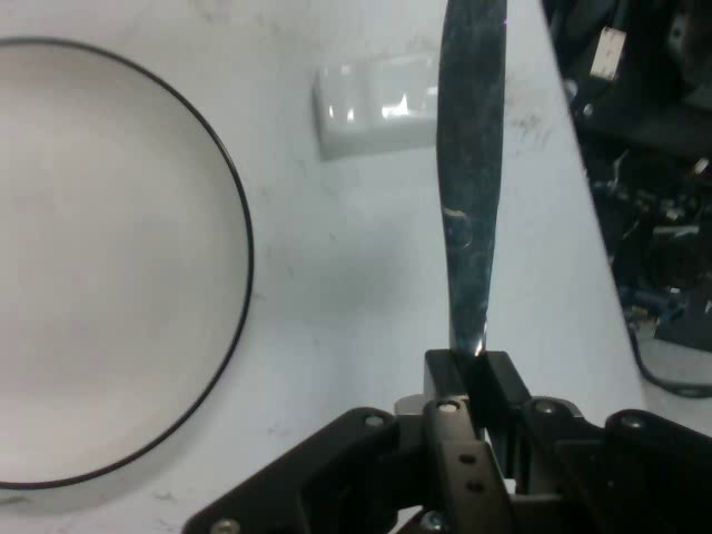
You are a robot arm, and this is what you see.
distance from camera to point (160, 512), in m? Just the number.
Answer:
0.287
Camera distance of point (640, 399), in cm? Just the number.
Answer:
29.8
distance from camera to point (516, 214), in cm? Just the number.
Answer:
30.2
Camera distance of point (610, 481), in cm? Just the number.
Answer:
10.4
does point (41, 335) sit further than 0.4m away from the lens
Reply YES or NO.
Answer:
NO
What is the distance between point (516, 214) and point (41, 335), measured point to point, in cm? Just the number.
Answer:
21.3
